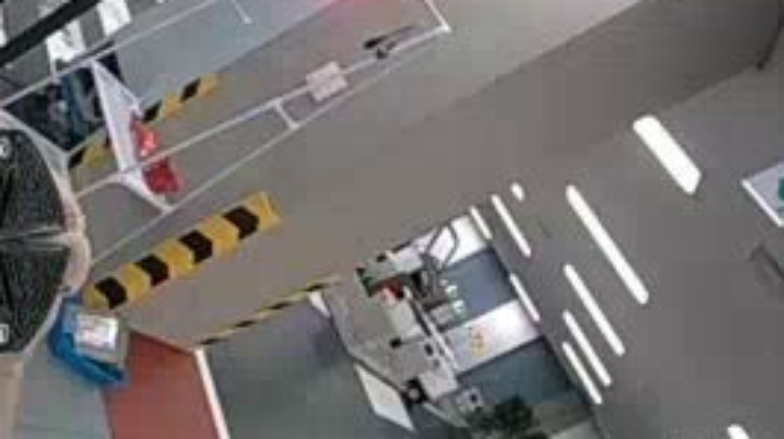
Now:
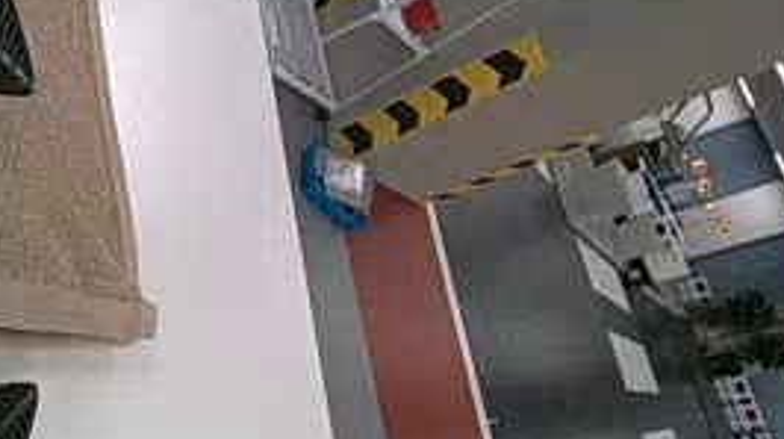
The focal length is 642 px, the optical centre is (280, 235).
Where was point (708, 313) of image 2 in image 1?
[483, 421]
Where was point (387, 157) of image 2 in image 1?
[144, 309]
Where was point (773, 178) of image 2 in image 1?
[512, 296]
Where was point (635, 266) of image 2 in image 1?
[413, 386]
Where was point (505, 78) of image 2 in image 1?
[243, 231]
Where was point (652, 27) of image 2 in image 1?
[358, 186]
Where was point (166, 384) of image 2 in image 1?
out of view
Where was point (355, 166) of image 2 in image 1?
[108, 321]
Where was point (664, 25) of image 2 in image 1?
[367, 183]
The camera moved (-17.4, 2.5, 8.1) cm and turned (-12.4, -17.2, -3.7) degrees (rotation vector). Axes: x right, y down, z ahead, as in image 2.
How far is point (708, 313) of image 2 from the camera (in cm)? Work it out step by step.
Same point in image 1: (483, 421)
Lens distortion: small
With the camera's turn undone = (483, 421) rotated by (12.4, 17.2, 3.7) degrees = (700, 313)
Shift in x = 700 - 708 = -8 px, too small to triangulate
Estimated depth: about 1254.2 cm
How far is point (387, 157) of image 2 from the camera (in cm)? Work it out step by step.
Same point in image 1: (144, 309)
Lens distortion: small
With the camera's turn undone = (144, 309) rotated by (12.4, 17.2, 3.7) degrees = (340, 166)
Shift in x = 340 - 387 = -47 px
Pixels from centre = 340 - 280 = 60 px
Depth = (focal length * move right - pixels from centre * move ahead) / shift = (642 * (-17.4) - 60 * 8.1) / (-47) = (-11170.8 - 486) / (-47) = -11656.8 / (-47) = 248.0 cm
